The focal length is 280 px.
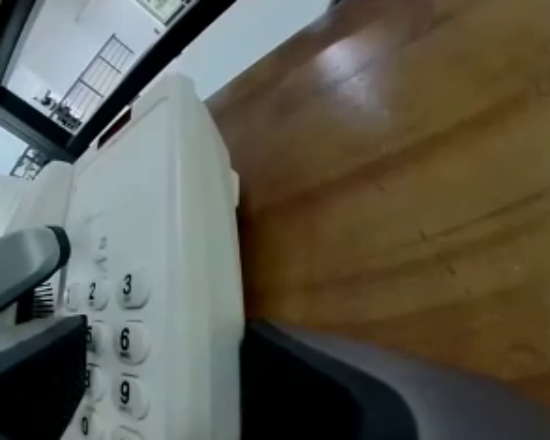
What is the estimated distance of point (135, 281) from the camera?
0.09m

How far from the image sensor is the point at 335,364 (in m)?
0.07

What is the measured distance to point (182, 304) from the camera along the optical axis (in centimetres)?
8.0

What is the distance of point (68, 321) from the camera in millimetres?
74

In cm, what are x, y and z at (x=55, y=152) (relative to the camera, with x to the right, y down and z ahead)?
(-47.6, -14.6, 48.3)

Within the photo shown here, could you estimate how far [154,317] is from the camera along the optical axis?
3.20 inches

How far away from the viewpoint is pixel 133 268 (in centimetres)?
8.9

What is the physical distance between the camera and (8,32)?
0.23 meters

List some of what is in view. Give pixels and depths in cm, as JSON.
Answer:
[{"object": "telephone", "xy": [154, 328], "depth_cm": 8.0}]

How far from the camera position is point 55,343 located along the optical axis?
0.06 m

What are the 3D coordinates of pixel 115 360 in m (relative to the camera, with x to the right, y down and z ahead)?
(-0.051, 0.051, 0.083)
